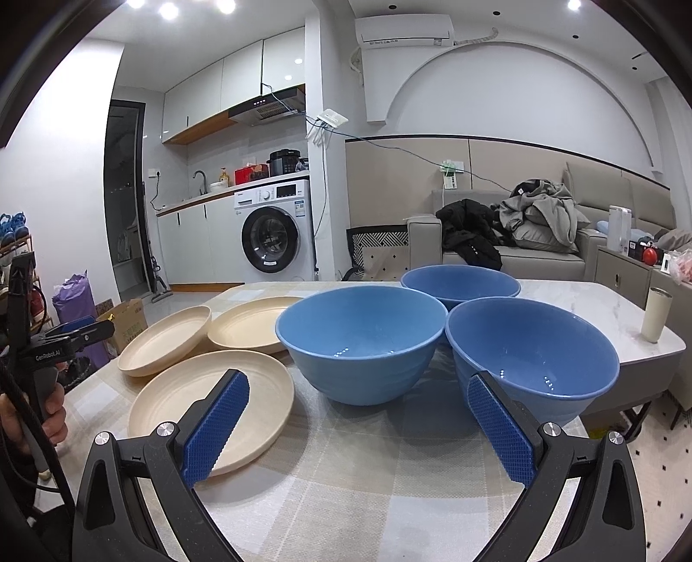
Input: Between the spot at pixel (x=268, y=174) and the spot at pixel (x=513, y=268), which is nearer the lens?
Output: The spot at pixel (x=513, y=268)
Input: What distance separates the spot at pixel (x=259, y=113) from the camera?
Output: 2.02 meters
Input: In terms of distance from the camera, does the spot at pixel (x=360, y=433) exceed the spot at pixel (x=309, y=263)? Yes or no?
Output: No
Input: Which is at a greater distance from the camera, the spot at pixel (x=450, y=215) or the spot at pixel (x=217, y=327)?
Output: The spot at pixel (x=450, y=215)
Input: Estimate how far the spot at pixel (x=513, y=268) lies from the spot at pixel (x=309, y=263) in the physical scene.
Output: 1.46 meters
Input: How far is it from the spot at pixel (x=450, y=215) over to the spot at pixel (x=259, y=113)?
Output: 2.10 meters
